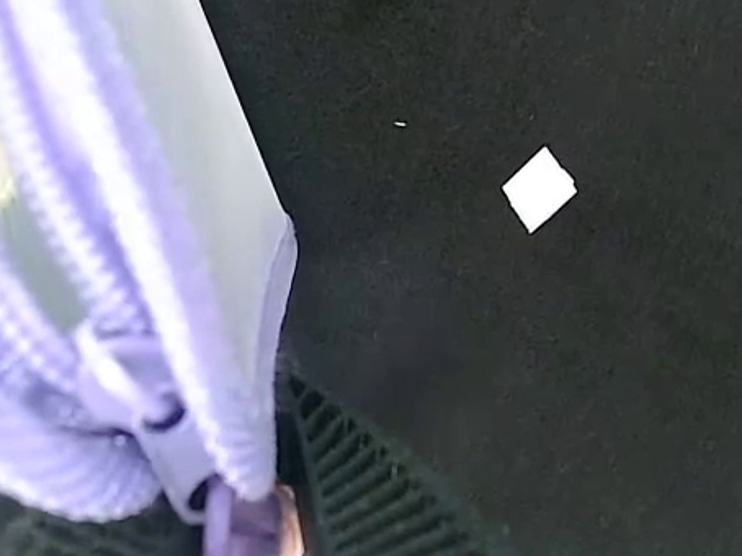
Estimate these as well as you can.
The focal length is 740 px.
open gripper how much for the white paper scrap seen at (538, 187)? About 2.5 cm across.
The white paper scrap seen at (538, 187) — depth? It's roughly 27.8 cm from the lens.
